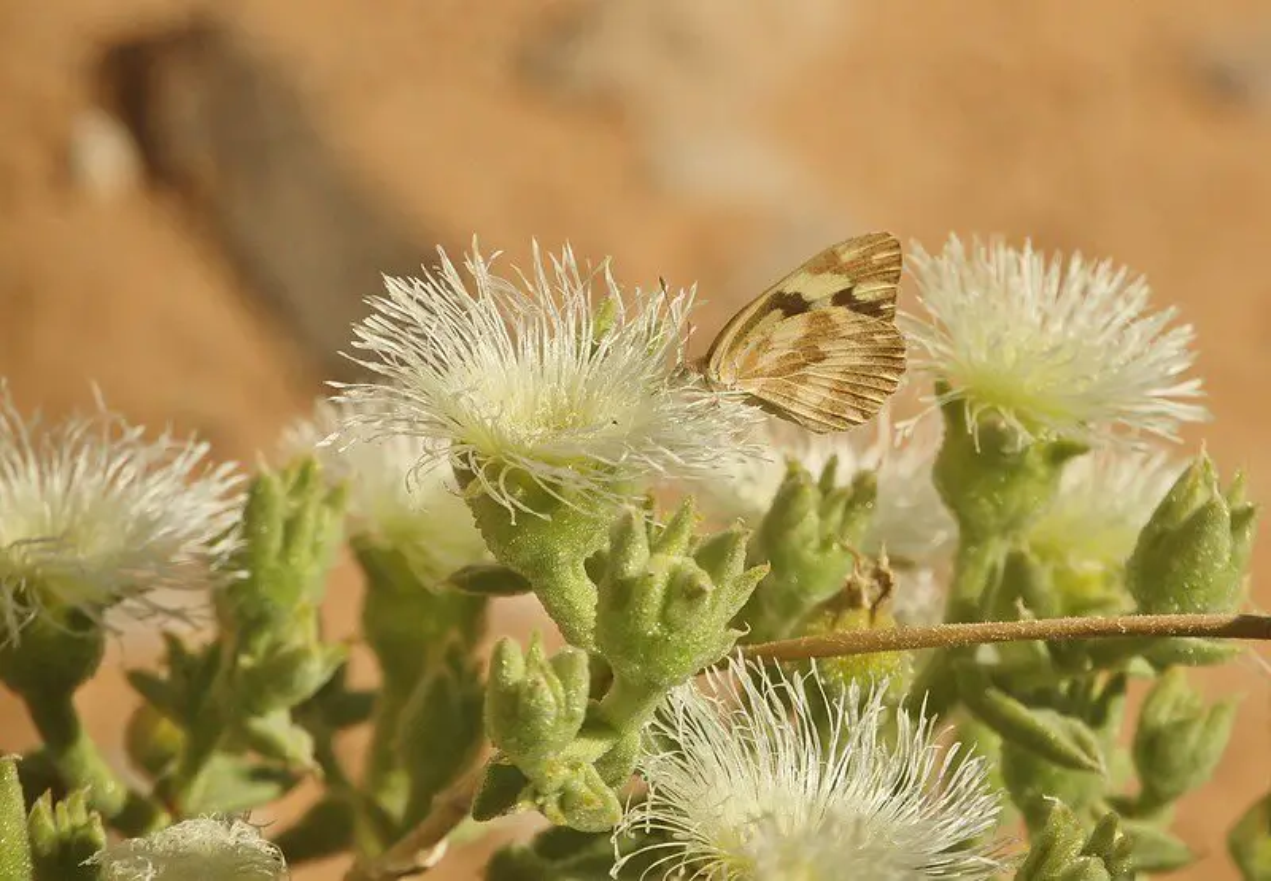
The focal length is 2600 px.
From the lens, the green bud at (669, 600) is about 236 millimeters away.
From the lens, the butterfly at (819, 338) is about 265 millimeters away.
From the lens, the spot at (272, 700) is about 291 millimeters away.
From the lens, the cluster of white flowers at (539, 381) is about 265 millimeters away.
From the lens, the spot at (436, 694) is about 297 millimeters away.
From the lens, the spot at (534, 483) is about 253 millimeters away.
